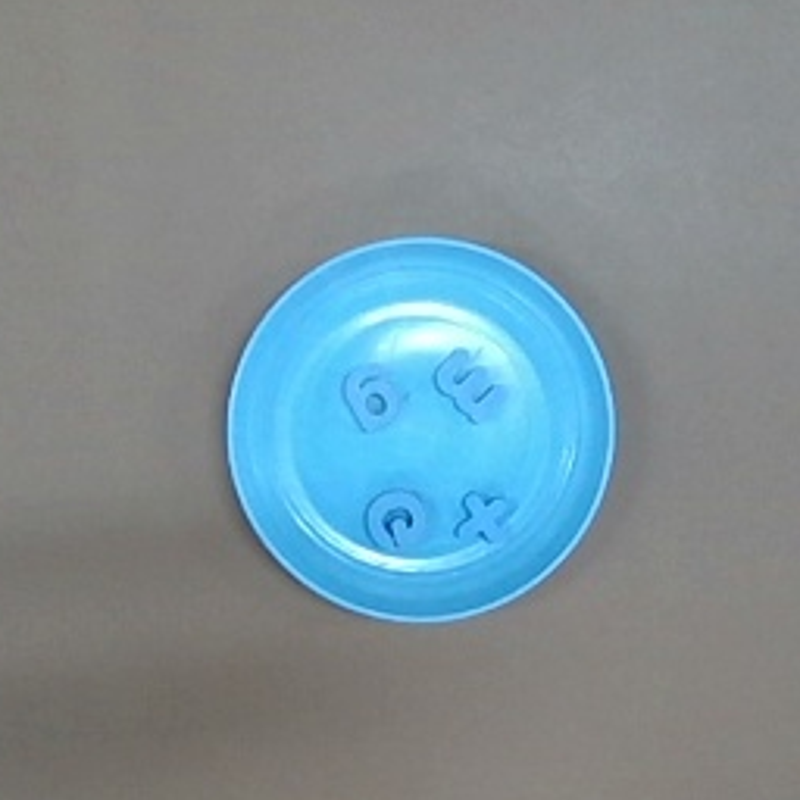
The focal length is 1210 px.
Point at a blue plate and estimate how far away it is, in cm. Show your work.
Pixel: (295, 523)
Edges: (226, 431), (617, 431)
Apparent span = 617 - 226 = 391 px
Actual span ≈ 19.9 cm
Depth = focal length × actual span / apparent span = 1210 × 19.9 / 391 = 61.6 cm
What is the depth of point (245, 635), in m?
0.656
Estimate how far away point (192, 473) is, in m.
0.646
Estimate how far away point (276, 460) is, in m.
0.634
